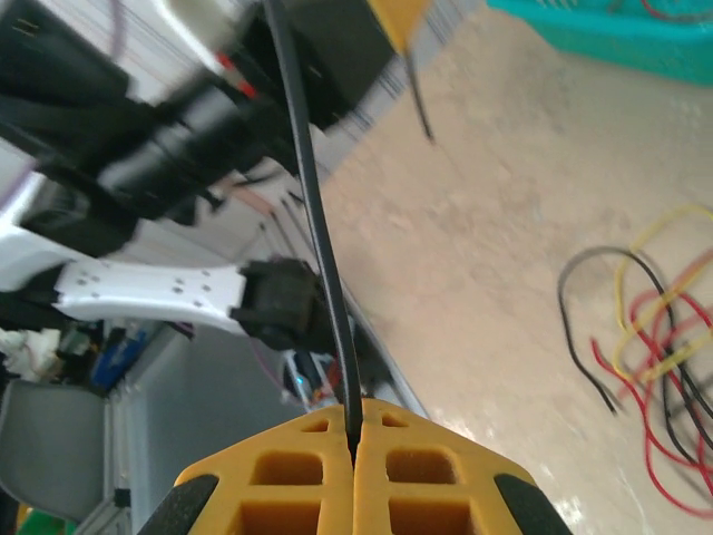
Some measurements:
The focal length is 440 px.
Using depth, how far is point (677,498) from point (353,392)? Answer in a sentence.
distance from point (677,498) to point (353,392) is roughly 32.4 cm
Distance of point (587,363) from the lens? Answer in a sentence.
From the lens, point (587,363) is about 35.7 cm away.
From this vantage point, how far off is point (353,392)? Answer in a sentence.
In this image, the depth of point (353,392) is roughly 8.6 cm.
